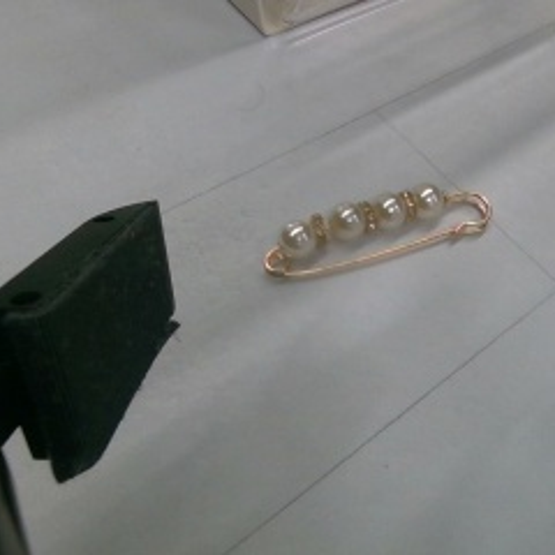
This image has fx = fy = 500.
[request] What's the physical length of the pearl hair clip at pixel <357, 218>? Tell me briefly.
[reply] Somewhere around 7.8 cm.
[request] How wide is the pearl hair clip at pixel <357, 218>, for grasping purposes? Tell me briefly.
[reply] That'd be about 1.8 cm.
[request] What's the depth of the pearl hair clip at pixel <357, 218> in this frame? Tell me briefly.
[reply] That's 15.3 cm.
